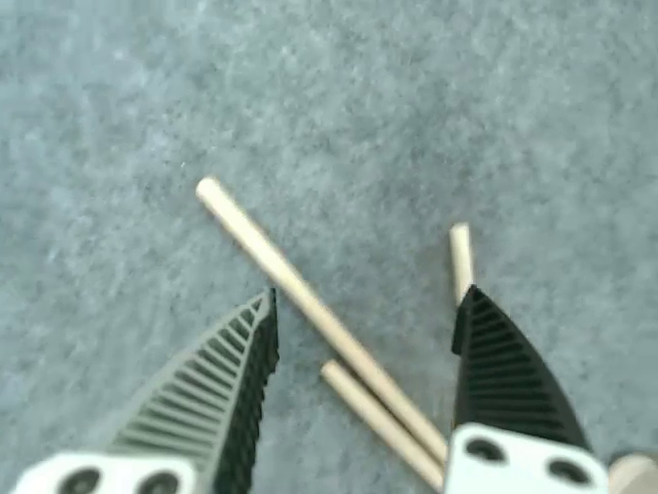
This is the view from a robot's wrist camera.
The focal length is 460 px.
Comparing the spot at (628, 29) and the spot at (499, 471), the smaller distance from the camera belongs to the spot at (499, 471).
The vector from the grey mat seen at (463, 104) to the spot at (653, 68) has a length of 90 millimeters.
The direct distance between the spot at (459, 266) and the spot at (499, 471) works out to 98 millimeters.
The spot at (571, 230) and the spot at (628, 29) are 81 millimeters apart.
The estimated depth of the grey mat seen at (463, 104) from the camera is 159 millimeters.
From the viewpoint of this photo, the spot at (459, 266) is 162 millimeters away.
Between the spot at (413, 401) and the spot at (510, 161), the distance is 92 millimeters.
